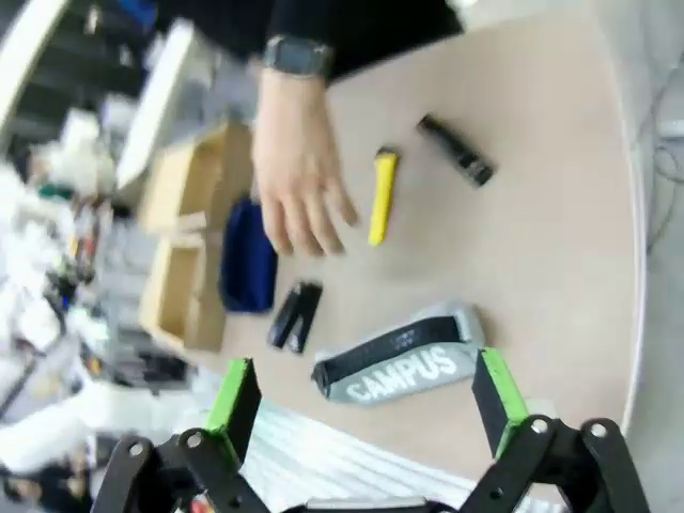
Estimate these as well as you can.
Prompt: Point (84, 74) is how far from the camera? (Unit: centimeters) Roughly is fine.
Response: 488 cm.

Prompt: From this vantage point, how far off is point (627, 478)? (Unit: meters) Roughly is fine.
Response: 0.07 m.

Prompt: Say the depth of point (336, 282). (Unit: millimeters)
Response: 586 mm.

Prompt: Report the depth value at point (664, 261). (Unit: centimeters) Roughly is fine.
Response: 91 cm.

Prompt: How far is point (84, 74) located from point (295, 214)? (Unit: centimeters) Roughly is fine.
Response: 687 cm.

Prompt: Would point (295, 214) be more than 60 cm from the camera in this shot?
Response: Nope.

